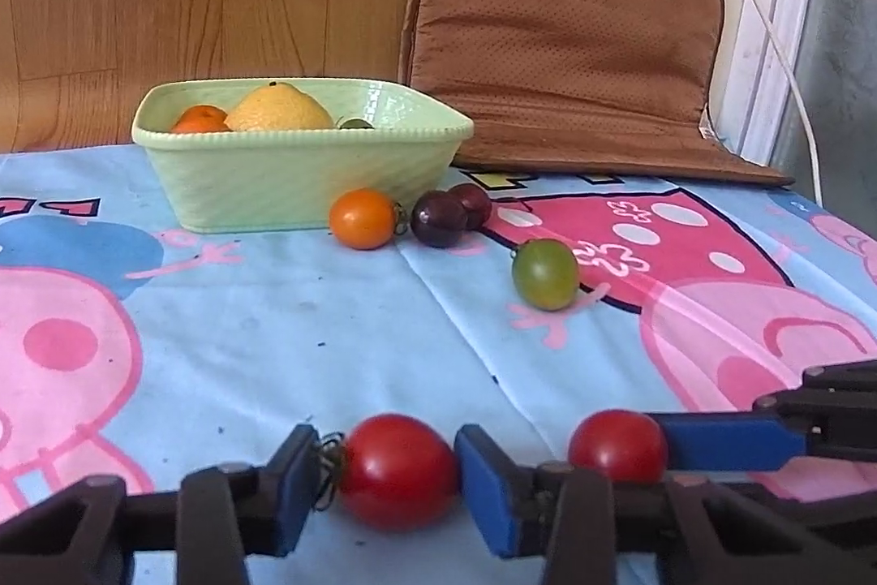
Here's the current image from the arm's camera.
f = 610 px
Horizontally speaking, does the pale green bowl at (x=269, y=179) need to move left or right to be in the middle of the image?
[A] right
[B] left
[A] right
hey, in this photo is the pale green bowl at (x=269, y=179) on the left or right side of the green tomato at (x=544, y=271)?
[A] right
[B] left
[B] left
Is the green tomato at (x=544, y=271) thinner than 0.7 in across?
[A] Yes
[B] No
[B] No
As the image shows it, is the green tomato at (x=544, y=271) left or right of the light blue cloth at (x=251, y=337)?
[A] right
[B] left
[A] right
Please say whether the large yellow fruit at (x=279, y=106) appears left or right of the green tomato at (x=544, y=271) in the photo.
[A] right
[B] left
[B] left
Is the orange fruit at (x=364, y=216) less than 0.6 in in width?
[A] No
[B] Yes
[A] No
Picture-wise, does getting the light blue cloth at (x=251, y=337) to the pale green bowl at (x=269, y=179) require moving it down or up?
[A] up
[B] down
[A] up
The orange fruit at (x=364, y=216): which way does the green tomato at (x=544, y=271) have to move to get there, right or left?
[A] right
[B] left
[B] left
